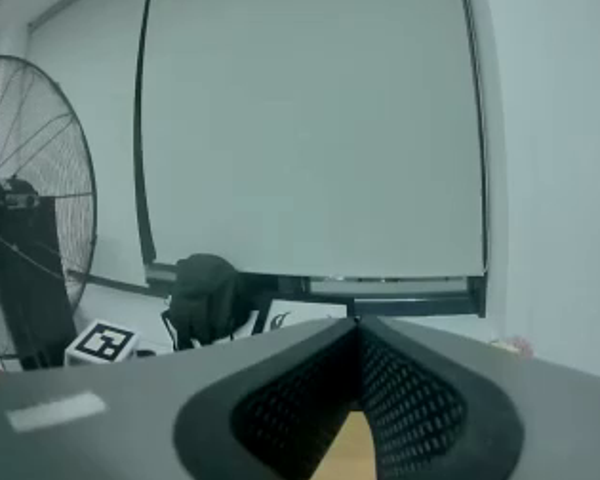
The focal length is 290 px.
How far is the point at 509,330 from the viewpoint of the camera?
0.891 m

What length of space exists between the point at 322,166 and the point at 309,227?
10.59 inches

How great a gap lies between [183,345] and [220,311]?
0.271 meters

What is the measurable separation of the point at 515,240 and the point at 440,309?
1.753ft

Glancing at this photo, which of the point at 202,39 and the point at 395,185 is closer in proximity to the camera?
the point at 395,185

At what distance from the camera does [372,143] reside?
42.50 inches

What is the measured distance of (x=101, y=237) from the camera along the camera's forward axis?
1.715 meters

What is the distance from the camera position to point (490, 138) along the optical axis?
888mm

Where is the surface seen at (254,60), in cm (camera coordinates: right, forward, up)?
(-23.8, 115.6, 80.1)

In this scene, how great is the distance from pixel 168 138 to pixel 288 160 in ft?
2.236

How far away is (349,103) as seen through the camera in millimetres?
1069

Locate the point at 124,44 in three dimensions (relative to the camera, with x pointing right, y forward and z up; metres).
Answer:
(-1.112, 1.394, 1.086)

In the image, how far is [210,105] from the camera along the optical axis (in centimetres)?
127.7

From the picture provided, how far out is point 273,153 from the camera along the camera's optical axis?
1226 mm

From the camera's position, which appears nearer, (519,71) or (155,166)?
(519,71)

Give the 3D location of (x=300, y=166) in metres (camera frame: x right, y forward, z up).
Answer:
(-0.005, 1.200, 0.308)

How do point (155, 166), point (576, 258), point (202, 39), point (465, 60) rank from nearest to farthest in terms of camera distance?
point (576, 258)
point (465, 60)
point (202, 39)
point (155, 166)

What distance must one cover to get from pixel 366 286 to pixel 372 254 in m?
0.403

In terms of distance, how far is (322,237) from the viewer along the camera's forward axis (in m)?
1.242

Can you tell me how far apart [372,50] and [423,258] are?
900mm

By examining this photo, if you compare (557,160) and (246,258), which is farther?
(246,258)

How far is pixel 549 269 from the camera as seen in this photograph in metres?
0.799

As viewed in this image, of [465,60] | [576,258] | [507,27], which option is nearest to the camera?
[507,27]
